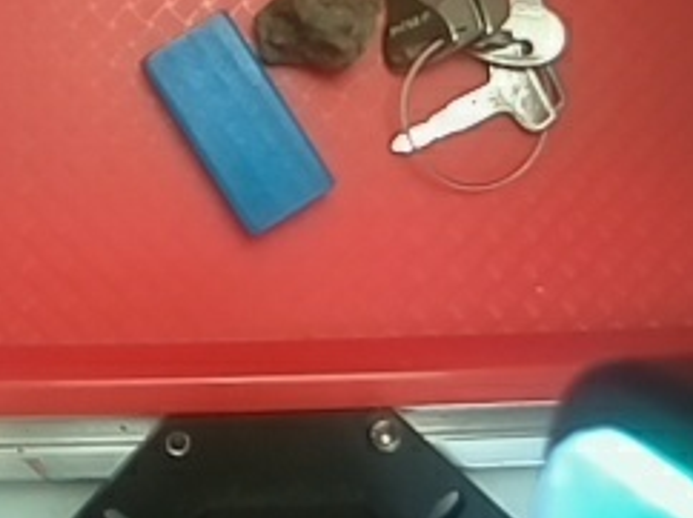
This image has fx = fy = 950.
Input: Which is nearer to bumping into the bottom border of the picture: the blue block at 239,130 or the rock at 319,15?
Output: the blue block
Input: If the picture loses rows of pixels from its top, does the blue block at 239,130 outlast the rock at 319,15?
Output: yes
